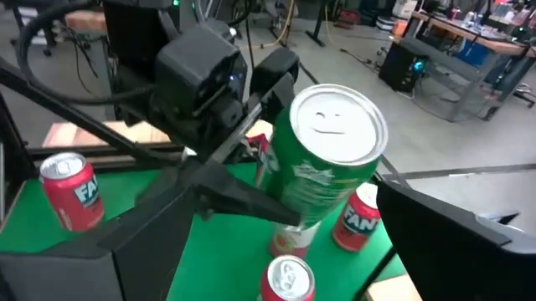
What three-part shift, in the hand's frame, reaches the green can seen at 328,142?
Should be 0.9 in right, 0.3 in up and 1.6 in forward.
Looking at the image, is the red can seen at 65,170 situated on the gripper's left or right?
Left.
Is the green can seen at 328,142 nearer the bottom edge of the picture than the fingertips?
No.
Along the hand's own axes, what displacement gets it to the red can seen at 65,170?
The hand-frame displacement from the fingertips to the red can seen at 65,170 is 11.7 in left, 4.3 in down and 10.0 in forward.
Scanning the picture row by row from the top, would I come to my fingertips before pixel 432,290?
Yes.
